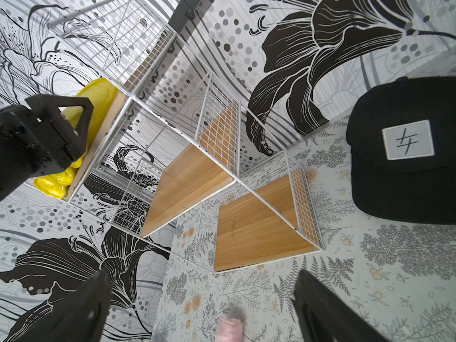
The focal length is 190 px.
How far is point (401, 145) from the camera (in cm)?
29.1
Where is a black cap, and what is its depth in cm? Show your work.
Location: (411, 166)
Opposite edges: (412, 78), (412, 222)
Apparent size = 222 - 78 = 144 px
Actual size ~ 20.4 cm
Distance = focal length * actual size / apparent size = 190 * 20.4 / 144 = 26.9 cm
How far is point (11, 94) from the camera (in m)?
0.600
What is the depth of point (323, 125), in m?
0.516
